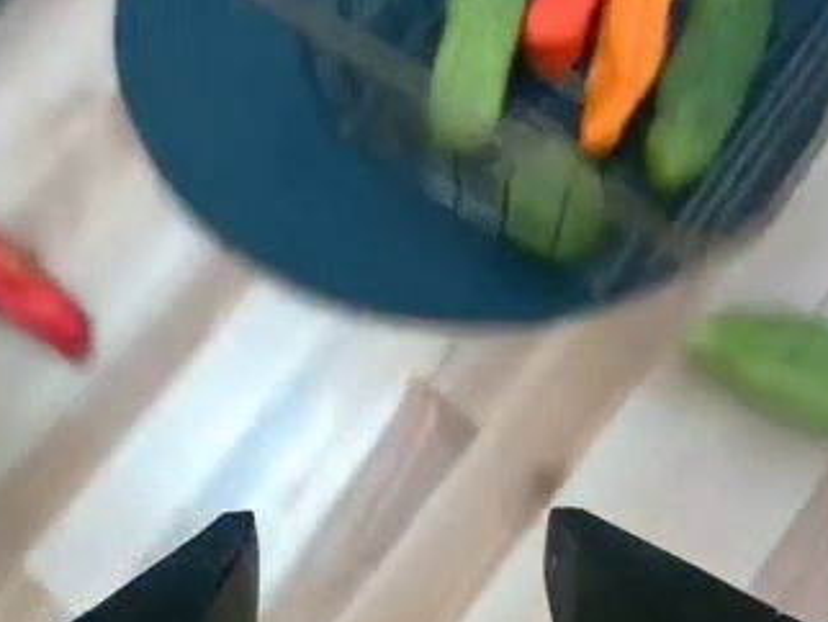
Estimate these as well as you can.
Input: Seen from the wrist camera, if the gripper carried a box over to the carrot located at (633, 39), which way would the gripper move, left or right?
Output: right
Input: If the gripper moved left, as seen from its wrist camera, would that carry it toward the carrot?
Output: no
